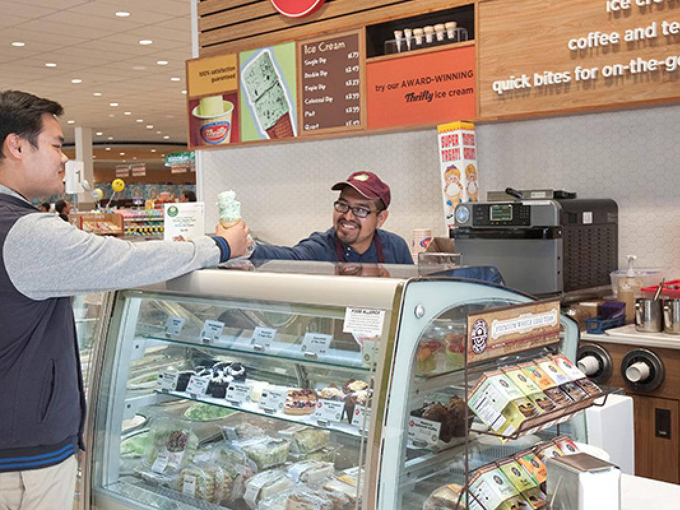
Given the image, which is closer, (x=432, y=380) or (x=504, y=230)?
(x=432, y=380)

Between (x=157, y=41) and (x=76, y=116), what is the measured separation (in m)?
7.75

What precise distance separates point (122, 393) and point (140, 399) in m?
0.07

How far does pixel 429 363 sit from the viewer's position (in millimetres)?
1682

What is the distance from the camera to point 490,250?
400cm

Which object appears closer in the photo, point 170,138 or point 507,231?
point 507,231

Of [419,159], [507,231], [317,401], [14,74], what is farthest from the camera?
[14,74]

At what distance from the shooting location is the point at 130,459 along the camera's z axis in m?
2.33

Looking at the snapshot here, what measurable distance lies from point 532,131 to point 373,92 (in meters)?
0.97

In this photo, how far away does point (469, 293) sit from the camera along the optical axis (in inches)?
68.6

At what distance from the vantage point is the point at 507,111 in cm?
436

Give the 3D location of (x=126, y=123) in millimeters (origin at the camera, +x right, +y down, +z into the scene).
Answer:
(-4836, -2983, 18036)

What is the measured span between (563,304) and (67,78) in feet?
31.9

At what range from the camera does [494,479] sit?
169cm

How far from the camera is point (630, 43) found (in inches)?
155

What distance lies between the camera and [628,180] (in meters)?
4.28

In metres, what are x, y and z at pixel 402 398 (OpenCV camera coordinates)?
(0.12, 0.28, 1.61)

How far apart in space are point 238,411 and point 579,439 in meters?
0.92

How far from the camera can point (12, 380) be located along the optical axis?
5.84ft

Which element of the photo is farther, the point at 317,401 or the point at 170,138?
the point at 170,138

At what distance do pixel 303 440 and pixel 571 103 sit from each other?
2.66 m

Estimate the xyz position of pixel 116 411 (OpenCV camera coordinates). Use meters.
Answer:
(-0.64, 0.45, 2.27)

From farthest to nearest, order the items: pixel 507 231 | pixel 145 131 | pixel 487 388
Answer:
pixel 145 131 → pixel 507 231 → pixel 487 388
